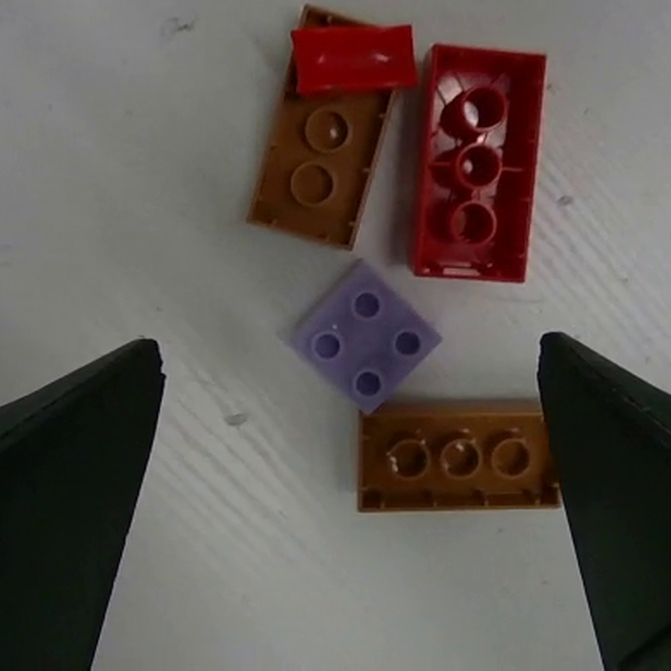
(1) After applying np.flipud to the image, which would appear higher, the red lego at column 482, row 110 or the small lilac studded plastic brick at column 363, row 336?
Solution: the small lilac studded plastic brick
(2) If this photo were flipped horizontally, left to right, would the red lego at column 482, row 110 be on the left or right side of the small lilac studded plastic brick at column 363, row 336?
Solution: left
(3) To line the small lilac studded plastic brick at column 363, row 336 up vertically with the red lego at column 482, row 110 in the picture, must the small lilac studded plastic brick at column 363, row 336 slide to the right?
Solution: yes
